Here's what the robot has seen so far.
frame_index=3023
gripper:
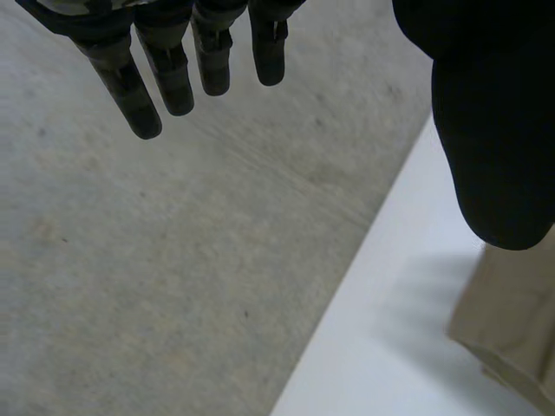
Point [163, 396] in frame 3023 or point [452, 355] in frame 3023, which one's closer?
point [452, 355] in frame 3023
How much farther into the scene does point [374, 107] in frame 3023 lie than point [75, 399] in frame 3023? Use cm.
9.3 cm
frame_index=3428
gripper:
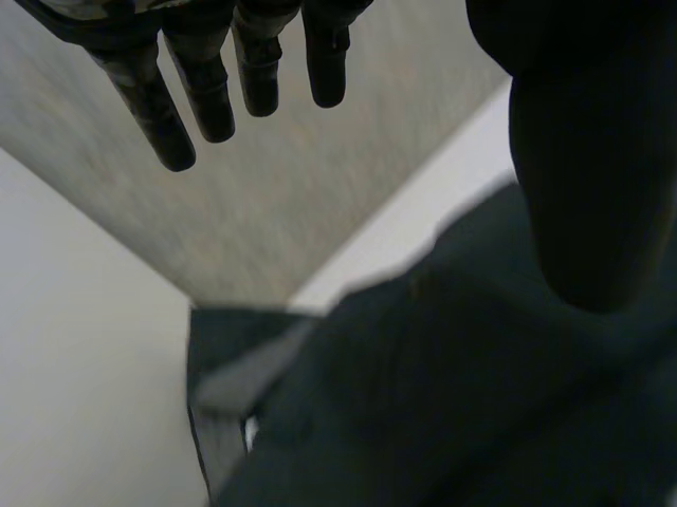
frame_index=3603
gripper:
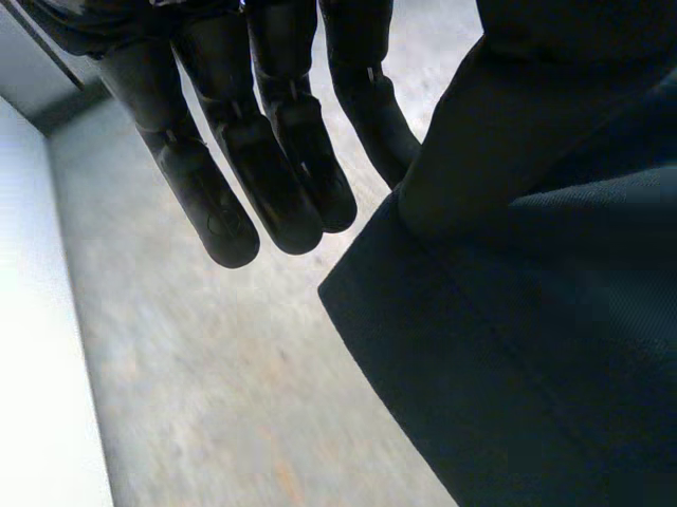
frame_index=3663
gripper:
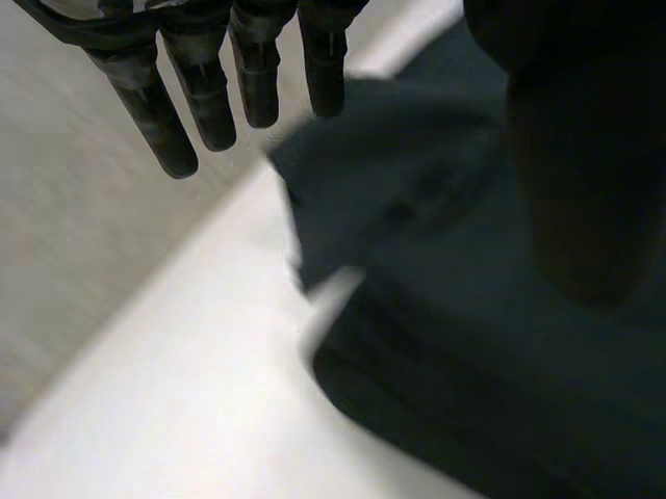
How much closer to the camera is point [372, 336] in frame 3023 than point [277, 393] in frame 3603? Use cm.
25.7 cm
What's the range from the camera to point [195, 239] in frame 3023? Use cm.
49.6 cm
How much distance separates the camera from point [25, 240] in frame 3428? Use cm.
38.7 cm
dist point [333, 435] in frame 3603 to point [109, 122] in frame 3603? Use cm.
95.0 cm
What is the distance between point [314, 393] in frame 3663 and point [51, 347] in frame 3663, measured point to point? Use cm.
58.2 cm
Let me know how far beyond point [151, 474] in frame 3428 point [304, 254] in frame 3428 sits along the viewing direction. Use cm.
26.4 cm
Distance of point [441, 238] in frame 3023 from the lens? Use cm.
30.1 cm
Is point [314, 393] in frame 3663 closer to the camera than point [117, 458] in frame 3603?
yes
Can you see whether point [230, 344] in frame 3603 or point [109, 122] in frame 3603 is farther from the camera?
point [109, 122] in frame 3603
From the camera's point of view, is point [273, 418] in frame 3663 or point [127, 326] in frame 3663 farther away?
point [127, 326] in frame 3663
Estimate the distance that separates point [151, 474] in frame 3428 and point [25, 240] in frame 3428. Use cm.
24.8 cm
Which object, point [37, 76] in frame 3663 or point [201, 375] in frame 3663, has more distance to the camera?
point [37, 76] in frame 3663
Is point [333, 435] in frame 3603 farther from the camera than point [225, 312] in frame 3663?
yes
